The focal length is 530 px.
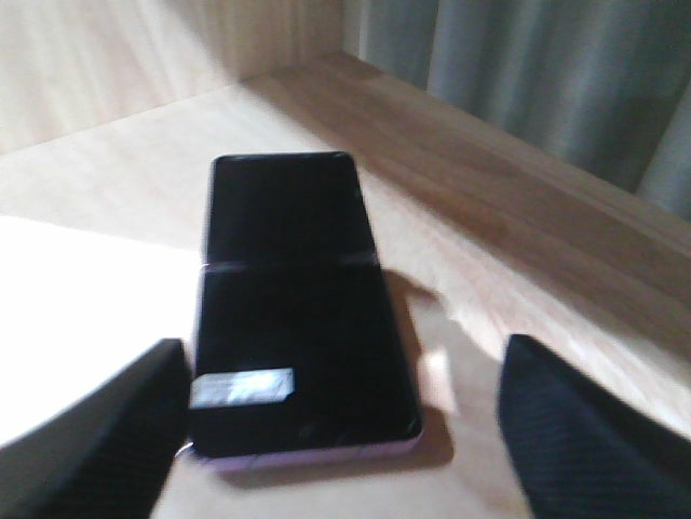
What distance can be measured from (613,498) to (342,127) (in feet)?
0.991

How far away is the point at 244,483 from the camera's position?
172mm

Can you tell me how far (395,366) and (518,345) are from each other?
0.303 feet

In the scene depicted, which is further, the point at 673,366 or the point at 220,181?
the point at 220,181

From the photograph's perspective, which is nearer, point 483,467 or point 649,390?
point 483,467

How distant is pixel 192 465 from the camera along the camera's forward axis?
0.574 ft

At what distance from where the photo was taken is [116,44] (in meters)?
0.307

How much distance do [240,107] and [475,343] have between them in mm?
228

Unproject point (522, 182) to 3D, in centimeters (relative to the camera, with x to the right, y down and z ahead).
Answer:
(10.0, -3.3, 30.3)

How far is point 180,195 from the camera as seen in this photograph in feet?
0.937

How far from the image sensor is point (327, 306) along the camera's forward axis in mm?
220

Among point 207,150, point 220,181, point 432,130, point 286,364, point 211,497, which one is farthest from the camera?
point 432,130

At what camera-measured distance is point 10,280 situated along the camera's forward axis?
23.6 cm

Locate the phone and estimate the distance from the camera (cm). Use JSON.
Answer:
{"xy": [289, 292], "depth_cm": 22.7}

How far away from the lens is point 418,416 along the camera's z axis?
18.4 cm

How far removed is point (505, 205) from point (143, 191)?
7.65 inches

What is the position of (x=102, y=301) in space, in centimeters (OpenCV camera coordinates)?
(-10.4, 2.6, 22.8)

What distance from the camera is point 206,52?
0.349 meters
